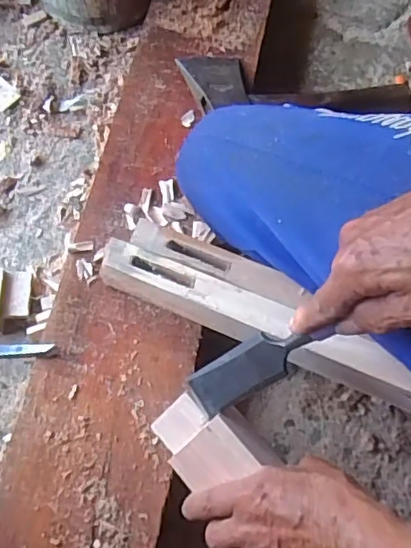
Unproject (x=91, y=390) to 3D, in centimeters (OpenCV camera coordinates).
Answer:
(-10.9, 10.9, 55.7)

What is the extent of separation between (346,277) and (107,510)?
31.1 cm

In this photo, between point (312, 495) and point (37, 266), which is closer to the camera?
point (312, 495)

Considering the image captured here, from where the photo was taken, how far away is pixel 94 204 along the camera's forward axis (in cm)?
61.9

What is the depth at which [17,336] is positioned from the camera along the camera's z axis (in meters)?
0.639

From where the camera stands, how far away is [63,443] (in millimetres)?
541

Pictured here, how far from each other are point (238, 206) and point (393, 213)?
0.171 m

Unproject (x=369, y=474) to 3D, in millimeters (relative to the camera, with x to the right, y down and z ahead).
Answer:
(161, 195, 616)

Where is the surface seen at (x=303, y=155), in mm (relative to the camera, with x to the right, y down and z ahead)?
(81, -99, 479)

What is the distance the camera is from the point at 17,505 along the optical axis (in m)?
0.522

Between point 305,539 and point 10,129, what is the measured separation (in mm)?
570

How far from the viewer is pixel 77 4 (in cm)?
72.9

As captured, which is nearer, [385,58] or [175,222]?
[175,222]

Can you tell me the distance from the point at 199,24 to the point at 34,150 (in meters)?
0.266

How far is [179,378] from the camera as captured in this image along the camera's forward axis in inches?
22.36

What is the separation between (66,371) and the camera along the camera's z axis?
0.562 meters

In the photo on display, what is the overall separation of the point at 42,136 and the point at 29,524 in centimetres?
44.9

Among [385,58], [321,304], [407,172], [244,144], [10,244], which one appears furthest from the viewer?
[385,58]

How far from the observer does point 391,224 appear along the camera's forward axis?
0.361 meters

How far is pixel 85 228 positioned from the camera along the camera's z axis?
24.00 inches

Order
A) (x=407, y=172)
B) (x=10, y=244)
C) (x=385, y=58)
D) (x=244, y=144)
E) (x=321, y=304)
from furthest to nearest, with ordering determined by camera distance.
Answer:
(x=385, y=58)
(x=10, y=244)
(x=244, y=144)
(x=407, y=172)
(x=321, y=304)

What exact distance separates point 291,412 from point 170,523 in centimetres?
16.3

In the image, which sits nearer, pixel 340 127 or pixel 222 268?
pixel 340 127
